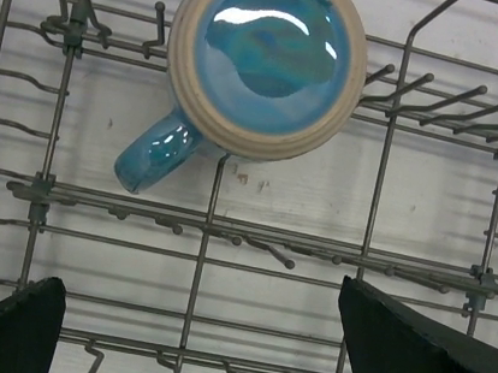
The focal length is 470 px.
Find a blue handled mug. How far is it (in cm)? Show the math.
Location: (266, 54)
Opposite edges: (168, 56), (340, 126)
Size in the image = √((340 − 168)² + (126 − 56)²) = 186 px
True size ≈ 7.6 cm
Distance from the camera = focal length × true size ÷ size in the image = 470 × 7.6 ÷ 186 = 19.2 cm
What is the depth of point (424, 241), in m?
0.359
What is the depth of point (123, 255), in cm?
33.5
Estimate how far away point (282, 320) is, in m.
0.349
